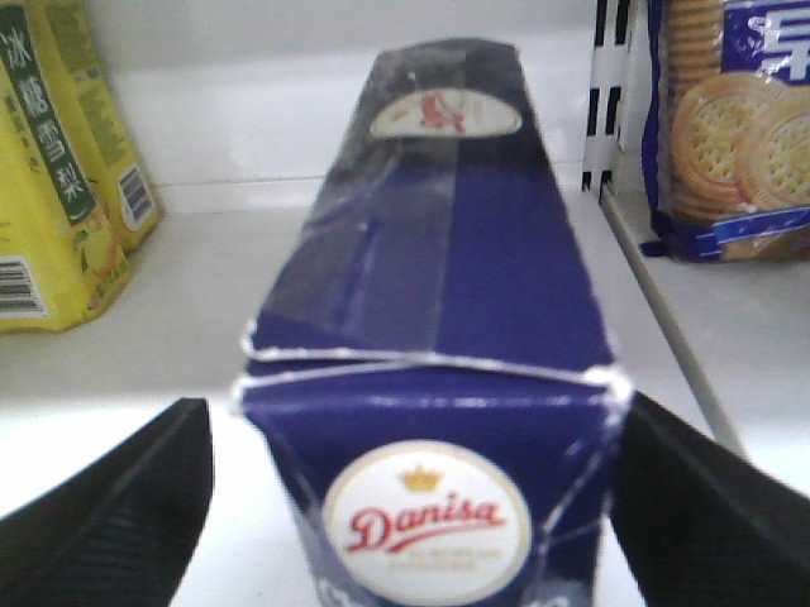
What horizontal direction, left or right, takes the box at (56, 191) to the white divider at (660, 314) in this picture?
Right.
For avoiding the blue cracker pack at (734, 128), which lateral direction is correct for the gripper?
Left.
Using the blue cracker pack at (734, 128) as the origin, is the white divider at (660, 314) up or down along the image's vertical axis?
Down.
